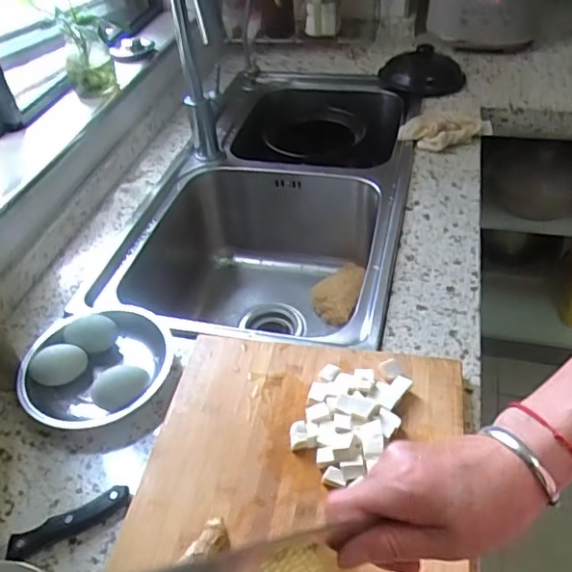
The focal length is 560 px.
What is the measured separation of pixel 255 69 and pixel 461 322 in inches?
28.37

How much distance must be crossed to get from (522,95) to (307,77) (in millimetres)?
431

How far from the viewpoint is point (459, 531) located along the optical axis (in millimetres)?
296

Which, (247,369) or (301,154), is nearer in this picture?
(247,369)

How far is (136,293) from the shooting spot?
100.9 centimetres

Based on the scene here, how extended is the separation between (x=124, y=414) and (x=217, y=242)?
0.502 meters

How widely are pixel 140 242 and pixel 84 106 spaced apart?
271 mm

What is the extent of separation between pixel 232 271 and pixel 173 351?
0.414m

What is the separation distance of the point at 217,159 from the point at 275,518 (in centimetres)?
64.8

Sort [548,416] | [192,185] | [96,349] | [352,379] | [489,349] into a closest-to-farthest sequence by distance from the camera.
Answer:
[548,416] → [352,379] → [96,349] → [192,185] → [489,349]

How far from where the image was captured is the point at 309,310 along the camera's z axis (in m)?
0.985

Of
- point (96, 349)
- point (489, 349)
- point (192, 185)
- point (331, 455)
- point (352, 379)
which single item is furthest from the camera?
point (489, 349)

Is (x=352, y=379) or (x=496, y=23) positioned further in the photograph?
(x=496, y=23)

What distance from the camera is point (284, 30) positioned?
4.001ft

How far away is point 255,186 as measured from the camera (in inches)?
38.42

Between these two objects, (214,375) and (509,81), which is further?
(509,81)

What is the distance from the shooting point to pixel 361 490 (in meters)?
0.306

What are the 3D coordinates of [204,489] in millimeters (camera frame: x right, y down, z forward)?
(-74, 186, 513)

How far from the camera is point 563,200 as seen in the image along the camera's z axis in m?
1.244

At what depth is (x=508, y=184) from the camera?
4.053 ft

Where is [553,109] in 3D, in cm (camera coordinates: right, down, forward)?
(49.0, -32.4, 103.0)

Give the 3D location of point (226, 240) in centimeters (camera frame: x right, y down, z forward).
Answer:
(-11.0, -8.5, 104.2)

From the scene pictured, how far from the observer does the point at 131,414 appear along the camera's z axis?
591mm
